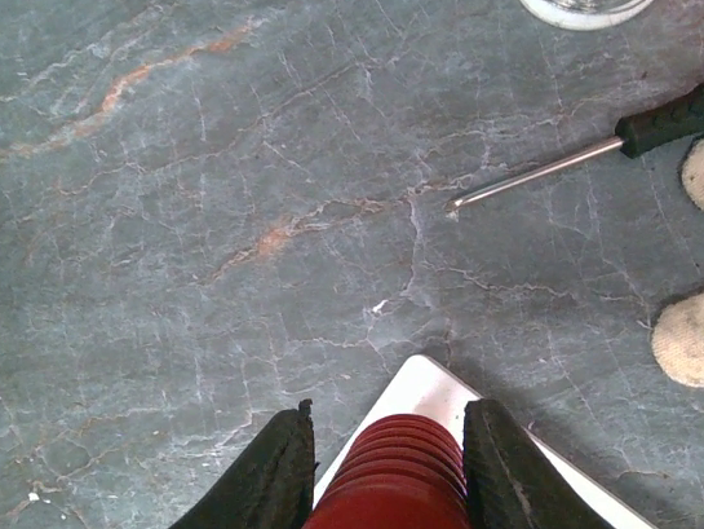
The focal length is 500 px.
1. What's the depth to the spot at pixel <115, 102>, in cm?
24.6
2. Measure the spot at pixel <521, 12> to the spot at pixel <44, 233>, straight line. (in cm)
24.0
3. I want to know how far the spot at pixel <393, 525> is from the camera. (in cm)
7.1
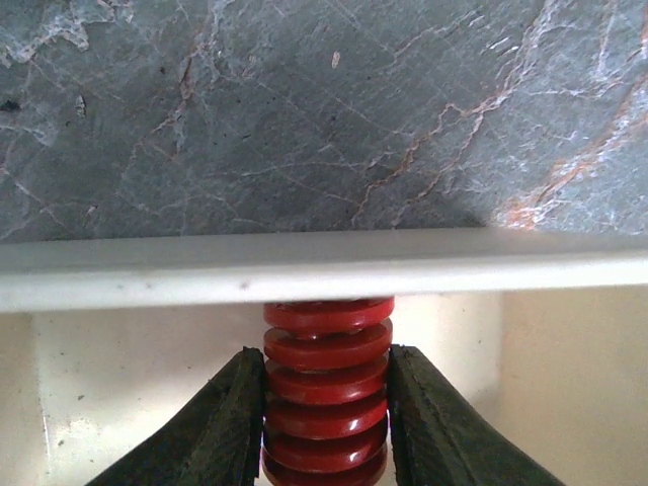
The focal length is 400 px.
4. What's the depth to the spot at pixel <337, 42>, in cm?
9.8
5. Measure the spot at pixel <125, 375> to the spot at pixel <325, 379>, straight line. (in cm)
6.3
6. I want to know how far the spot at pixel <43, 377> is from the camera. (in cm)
10.7
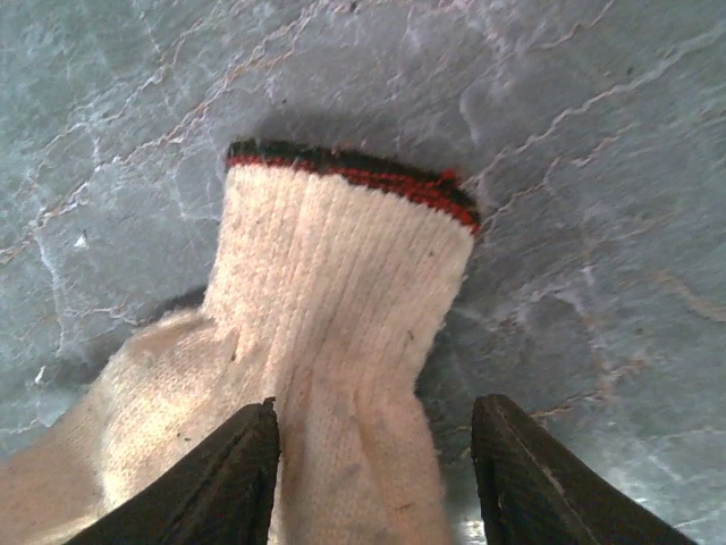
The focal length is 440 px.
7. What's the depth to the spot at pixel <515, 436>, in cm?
7.0
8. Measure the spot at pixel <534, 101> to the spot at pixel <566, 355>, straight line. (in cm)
5.9
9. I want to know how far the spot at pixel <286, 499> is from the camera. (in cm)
9.4
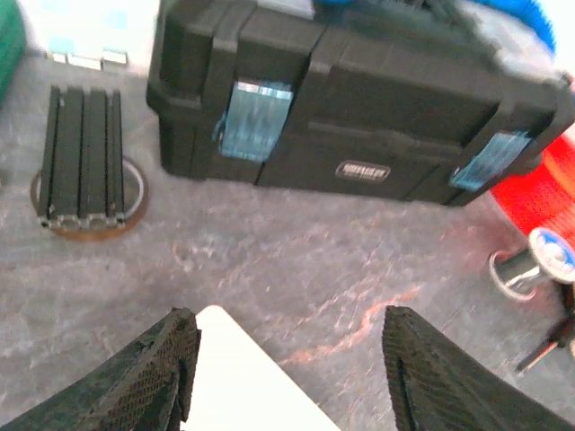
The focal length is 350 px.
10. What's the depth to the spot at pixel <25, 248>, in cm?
27.8
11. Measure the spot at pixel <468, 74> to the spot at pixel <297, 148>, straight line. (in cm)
16.1
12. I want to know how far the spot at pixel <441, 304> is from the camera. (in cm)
37.1
